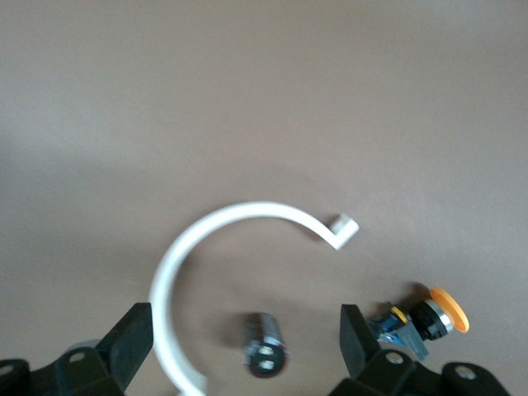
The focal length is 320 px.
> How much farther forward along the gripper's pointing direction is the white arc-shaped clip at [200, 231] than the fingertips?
The fingertips would draw level with the white arc-shaped clip at [200, 231] after a forward move of 2.7 in.
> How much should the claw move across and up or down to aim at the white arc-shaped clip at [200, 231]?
The lateral and vertical move bringing the gripper in line with the white arc-shaped clip at [200, 231] is 1.5 in to the left and 1.4 in up.
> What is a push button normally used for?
It is pressed to switch an electrical circuit or start or stop a machine.
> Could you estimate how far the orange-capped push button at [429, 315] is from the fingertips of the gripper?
The orange-capped push button at [429, 315] is located 6.2 in from the end effector's fingertips.
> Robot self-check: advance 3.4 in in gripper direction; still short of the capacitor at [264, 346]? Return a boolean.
False
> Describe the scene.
A few small items lie on a plain greyish surface: a white curved piece, a short dark cylinder and a push button with an orange cap. Two black gripper fingers reach in from the bottom edge.
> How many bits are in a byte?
Eight bits
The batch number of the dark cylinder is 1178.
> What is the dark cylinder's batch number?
1178
